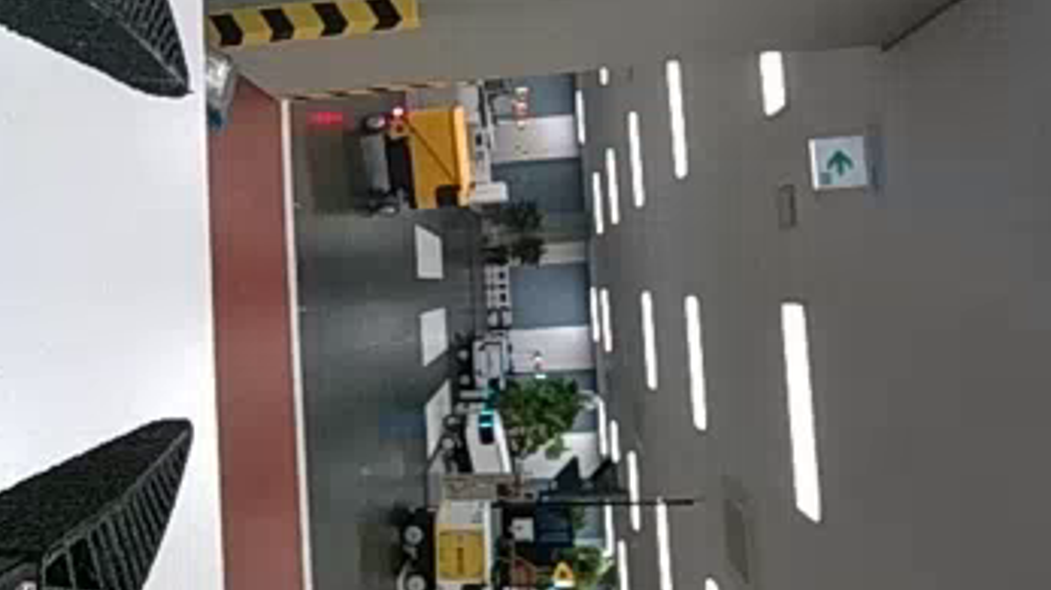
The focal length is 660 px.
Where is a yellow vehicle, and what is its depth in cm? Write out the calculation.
Pixel: (419, 140)
Edge pixels: (414, 112), (420, 206)
Size in pixels = √((420 − 414)² + (206 − 112)²) = 94 px
True size ≈ 68.3 cm
Depth = focal length × true size / size in pixels = 660 × 68.3 / 94 = 479.6 cm
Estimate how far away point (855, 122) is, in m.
3.08
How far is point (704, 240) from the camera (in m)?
5.91
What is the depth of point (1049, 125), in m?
1.96
